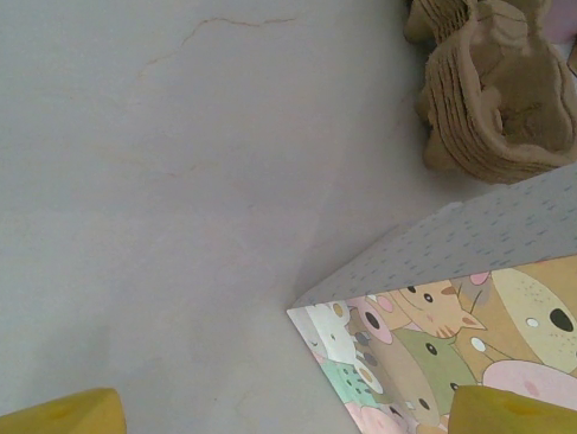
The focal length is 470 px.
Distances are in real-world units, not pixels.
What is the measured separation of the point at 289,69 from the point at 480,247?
0.205m

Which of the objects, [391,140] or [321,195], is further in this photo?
[391,140]

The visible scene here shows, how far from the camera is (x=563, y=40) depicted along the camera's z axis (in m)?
0.466

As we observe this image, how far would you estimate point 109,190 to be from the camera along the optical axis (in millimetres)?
260

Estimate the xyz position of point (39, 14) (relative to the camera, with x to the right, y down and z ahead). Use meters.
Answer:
(-0.144, -0.116, 0.268)

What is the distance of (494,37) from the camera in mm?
319

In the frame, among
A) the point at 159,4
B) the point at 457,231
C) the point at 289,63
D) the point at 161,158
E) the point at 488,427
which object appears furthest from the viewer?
the point at 289,63

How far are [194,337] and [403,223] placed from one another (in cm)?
16.9

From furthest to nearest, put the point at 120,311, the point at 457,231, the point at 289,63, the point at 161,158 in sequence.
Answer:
the point at 289,63 > the point at 161,158 > the point at 120,311 > the point at 457,231

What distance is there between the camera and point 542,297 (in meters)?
0.136

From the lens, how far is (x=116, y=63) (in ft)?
0.918

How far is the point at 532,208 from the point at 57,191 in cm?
22.9

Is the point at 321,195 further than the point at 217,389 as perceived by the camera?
Yes

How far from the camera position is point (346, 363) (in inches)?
10.02

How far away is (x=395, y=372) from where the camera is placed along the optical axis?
217 millimetres

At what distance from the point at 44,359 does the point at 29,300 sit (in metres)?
0.031

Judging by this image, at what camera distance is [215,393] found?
0.836 ft

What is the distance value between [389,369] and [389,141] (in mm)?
186

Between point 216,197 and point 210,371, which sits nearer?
point 210,371

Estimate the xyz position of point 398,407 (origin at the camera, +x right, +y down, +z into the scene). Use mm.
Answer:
(55, 96, 231)

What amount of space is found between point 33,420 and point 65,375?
0.175 m

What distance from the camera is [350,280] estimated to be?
254 mm

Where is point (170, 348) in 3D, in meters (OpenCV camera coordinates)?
(-0.065, 0.072, 0.251)
